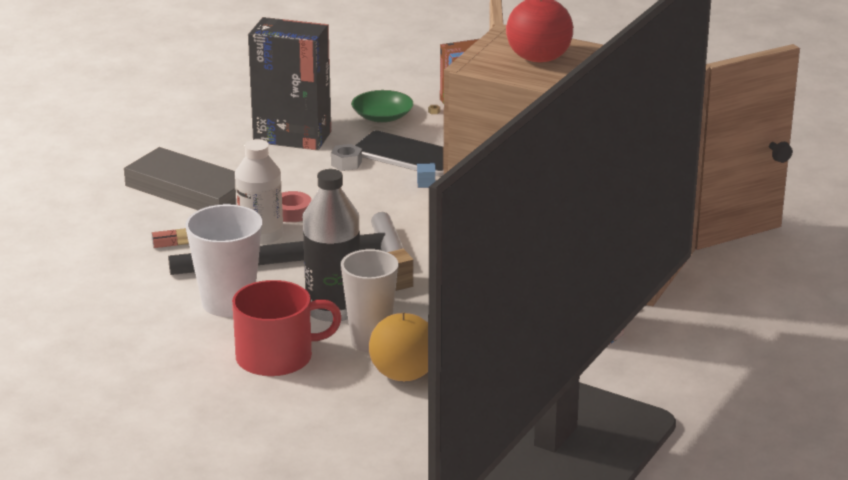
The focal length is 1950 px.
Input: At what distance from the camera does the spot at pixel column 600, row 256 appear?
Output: 205 cm.
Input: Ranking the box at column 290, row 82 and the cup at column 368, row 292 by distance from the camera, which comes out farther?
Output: The box.
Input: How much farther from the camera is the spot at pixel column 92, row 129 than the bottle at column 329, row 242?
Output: 50 cm.
